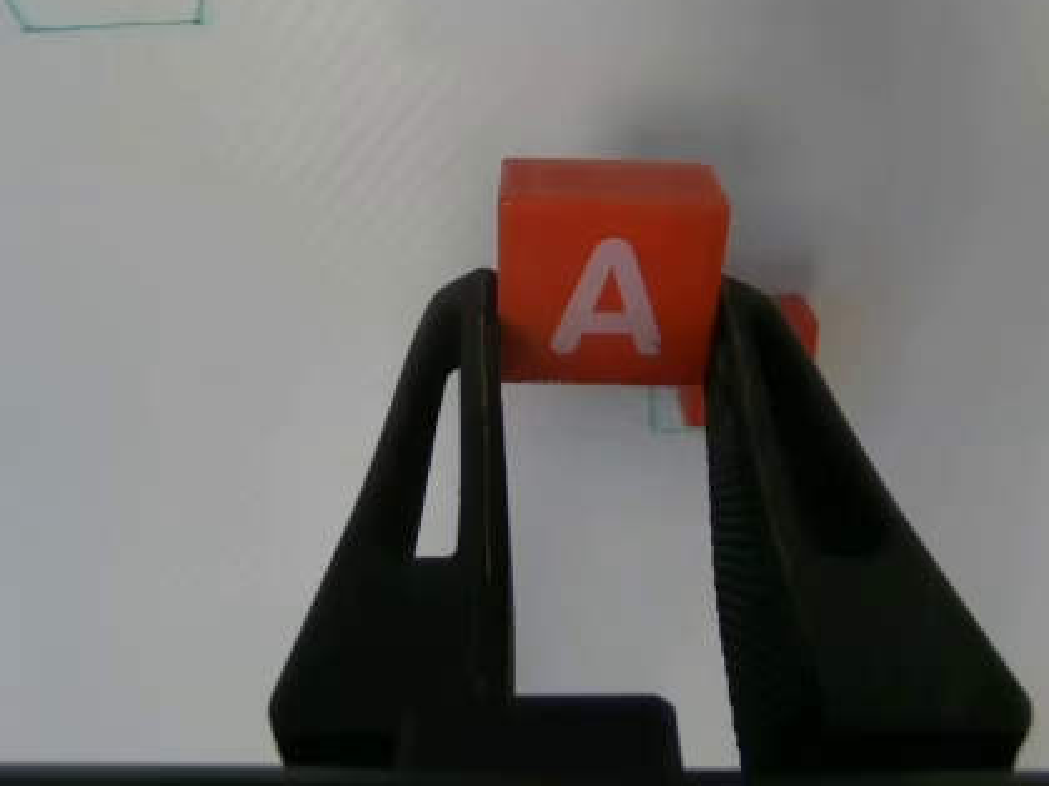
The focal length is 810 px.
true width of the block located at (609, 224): 3.2 centimeters
